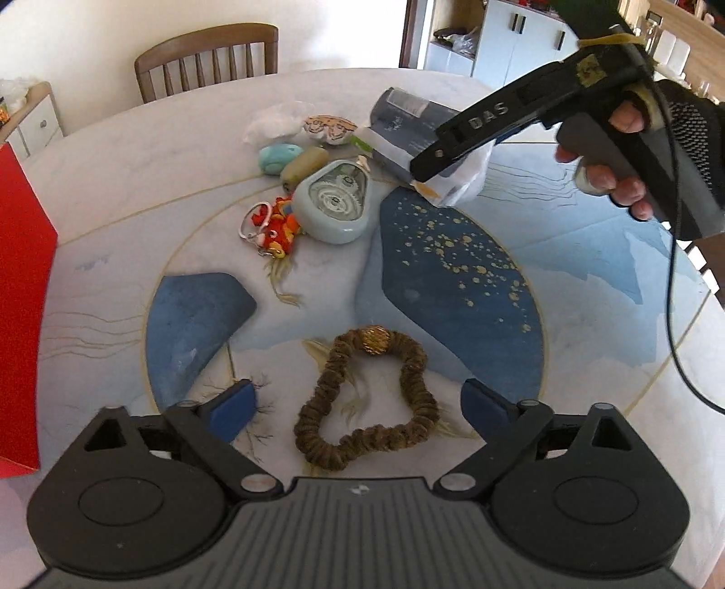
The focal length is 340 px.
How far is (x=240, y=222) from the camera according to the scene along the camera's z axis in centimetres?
22.8

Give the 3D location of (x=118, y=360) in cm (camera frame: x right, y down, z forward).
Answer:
(-13.9, 3.4, 15.8)

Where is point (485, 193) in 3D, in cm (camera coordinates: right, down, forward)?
(11.2, -9.6, 27.4)

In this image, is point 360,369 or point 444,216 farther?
point 444,216

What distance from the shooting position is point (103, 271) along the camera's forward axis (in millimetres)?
194

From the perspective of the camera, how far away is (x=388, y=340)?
17.2 cm

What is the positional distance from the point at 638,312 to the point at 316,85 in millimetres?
469

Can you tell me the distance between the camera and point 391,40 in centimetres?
103.3

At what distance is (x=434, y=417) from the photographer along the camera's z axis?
0.479 feet

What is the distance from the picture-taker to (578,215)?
27.7 cm

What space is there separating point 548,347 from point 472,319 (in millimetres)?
54

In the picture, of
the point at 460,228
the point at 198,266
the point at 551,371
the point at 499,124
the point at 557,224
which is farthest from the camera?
the point at 557,224

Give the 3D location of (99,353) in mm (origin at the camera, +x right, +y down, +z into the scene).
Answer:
(-156, 31, 159)

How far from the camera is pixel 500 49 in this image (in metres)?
1.742

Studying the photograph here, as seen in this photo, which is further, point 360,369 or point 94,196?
point 94,196

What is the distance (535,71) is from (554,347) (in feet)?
0.532

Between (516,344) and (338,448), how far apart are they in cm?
12.0

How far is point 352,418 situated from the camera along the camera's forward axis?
15.5 cm

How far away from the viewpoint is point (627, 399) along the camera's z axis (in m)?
0.166

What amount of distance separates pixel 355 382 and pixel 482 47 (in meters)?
2.726

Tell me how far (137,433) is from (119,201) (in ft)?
0.859

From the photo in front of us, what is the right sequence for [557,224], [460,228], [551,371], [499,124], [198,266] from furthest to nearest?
[557,224], [460,228], [198,266], [551,371], [499,124]

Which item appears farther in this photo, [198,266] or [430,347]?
[198,266]
